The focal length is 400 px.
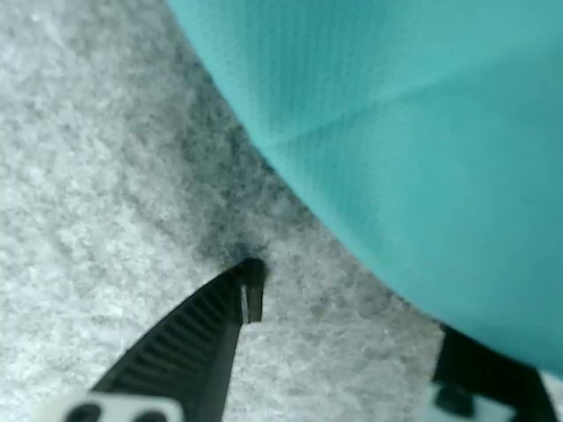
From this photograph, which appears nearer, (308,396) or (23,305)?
(23,305)

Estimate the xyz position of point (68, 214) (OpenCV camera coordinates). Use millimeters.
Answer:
(-51, 1, 96)

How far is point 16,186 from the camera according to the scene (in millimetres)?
91

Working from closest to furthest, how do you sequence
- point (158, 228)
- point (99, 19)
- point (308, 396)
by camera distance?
point (99, 19), point (158, 228), point (308, 396)

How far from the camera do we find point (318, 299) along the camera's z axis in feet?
0.390

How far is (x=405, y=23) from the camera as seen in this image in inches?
2.86

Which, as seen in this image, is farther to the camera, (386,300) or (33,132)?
(386,300)

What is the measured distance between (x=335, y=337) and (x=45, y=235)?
0.090 meters

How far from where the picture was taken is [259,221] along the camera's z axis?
0.098m

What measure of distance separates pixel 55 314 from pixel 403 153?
0.108 meters

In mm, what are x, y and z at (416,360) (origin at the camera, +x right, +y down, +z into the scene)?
(47, 52, 139)

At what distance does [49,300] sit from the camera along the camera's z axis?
0.115 metres

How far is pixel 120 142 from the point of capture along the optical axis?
0.281 ft

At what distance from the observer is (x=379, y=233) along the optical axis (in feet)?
0.323

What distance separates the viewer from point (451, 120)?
3.28 inches

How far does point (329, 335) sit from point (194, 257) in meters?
0.054

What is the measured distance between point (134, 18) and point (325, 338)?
105 mm

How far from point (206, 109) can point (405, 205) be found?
51 mm

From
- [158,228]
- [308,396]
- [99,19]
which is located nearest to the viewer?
[99,19]

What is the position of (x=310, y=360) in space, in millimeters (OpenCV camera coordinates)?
(11, 52, 138)

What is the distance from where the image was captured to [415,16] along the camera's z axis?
0.072 metres

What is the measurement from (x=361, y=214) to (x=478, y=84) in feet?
0.119
